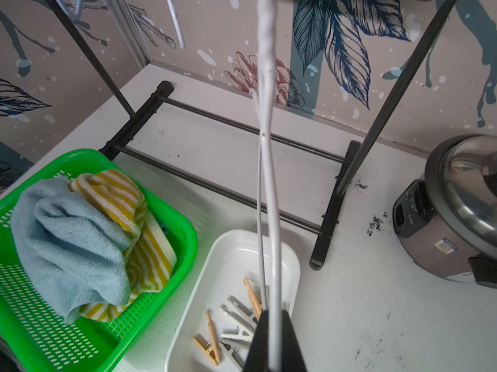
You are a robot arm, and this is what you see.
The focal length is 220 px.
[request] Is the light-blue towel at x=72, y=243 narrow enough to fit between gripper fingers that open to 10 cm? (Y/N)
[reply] N.
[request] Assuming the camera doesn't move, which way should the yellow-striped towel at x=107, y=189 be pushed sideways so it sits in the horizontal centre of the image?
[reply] Right.
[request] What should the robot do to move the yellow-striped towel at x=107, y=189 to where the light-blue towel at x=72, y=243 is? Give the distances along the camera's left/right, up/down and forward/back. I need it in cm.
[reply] Left 3.0 cm, down 7.6 cm, back 3.1 cm.
